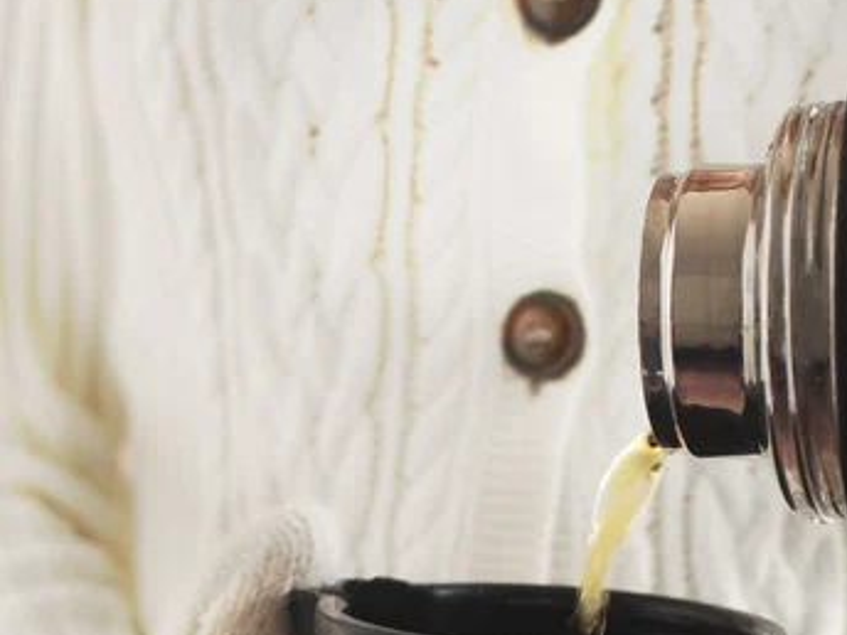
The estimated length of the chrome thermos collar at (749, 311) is 6.9 centimeters.
